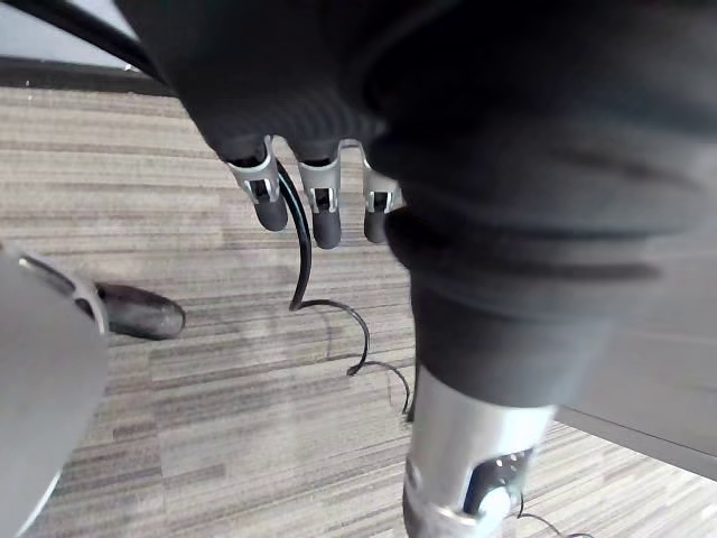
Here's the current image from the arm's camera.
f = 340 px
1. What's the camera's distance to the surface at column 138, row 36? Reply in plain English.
73 millimeters, roughly.
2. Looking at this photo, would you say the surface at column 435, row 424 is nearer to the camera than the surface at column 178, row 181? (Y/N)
Y
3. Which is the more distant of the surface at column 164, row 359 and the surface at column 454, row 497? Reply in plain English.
It would be the surface at column 164, row 359.
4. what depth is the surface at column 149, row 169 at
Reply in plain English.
It's about 534 millimeters away.
